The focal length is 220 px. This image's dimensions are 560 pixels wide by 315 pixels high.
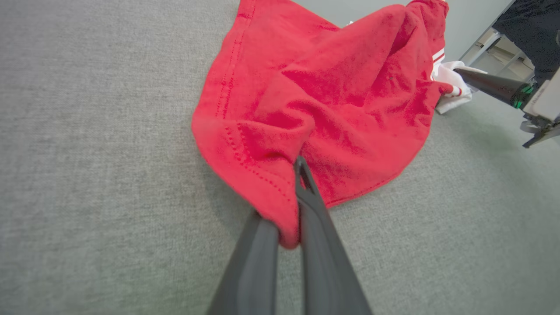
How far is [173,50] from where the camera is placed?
0.163m

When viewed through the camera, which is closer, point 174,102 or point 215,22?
point 174,102

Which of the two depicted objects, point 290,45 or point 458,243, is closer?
point 458,243

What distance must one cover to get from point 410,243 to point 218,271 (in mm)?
116

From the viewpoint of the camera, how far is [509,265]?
155mm

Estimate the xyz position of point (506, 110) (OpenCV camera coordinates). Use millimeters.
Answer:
(374, -66, 334)

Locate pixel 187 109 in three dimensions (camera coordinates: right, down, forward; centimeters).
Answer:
(-5.8, -2.6, 13.5)

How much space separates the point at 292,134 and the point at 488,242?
181 mm

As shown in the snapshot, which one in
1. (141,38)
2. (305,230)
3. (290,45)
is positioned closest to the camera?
(305,230)

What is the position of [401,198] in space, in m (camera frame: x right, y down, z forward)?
(0.086, 0.033, 0.148)

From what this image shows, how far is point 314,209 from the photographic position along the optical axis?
0.238 ft

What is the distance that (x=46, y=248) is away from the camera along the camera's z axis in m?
0.079

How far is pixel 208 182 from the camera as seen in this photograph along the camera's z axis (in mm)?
113

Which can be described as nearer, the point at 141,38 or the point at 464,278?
the point at 464,278

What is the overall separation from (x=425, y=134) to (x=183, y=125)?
0.195 m

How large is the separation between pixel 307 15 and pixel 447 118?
0.200m

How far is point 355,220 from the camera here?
5.05 inches

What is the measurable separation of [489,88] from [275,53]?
0.251 m

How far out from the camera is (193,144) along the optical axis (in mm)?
122

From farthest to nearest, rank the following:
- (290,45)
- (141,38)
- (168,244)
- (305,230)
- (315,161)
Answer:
(290,45) → (141,38) → (315,161) → (168,244) → (305,230)

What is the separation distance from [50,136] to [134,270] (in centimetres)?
7.9

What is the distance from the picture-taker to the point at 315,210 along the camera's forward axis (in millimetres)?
72

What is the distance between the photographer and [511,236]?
0.560 ft
